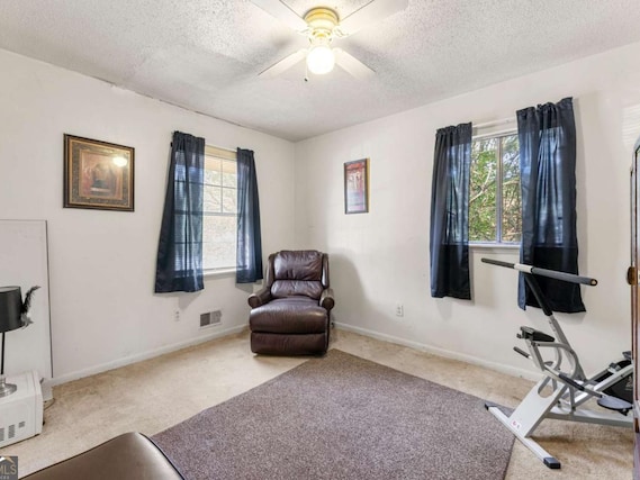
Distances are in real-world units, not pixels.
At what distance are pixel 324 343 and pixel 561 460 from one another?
6.01ft

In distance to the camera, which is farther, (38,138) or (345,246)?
(345,246)

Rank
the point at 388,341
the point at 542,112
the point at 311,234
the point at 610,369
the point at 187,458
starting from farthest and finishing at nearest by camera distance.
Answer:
the point at 311,234 → the point at 388,341 → the point at 542,112 → the point at 610,369 → the point at 187,458

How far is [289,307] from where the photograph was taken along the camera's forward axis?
313 centimetres

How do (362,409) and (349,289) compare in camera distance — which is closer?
(362,409)

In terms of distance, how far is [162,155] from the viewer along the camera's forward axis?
10.2ft

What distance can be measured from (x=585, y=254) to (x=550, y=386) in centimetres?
102

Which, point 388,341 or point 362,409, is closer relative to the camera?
point 362,409

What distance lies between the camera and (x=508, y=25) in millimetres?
2065

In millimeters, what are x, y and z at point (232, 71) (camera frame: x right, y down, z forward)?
(-722, -1379, 2539)

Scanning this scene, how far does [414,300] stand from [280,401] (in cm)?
180

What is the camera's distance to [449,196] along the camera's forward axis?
10.00 ft

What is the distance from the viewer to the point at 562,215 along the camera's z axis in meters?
2.49

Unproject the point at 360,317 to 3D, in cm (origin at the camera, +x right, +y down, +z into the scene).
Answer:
(49, 95, 387)

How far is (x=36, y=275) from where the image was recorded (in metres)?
2.25

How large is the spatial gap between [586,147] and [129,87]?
3.82 metres

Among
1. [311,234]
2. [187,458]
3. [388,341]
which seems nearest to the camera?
[187,458]

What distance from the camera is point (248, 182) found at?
388 cm

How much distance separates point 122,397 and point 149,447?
1.53 metres

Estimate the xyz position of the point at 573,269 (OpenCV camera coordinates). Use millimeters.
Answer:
(1902, 221, 2463)

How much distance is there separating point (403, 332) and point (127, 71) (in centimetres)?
360

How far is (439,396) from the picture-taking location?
2.40 meters

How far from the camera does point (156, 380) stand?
254cm
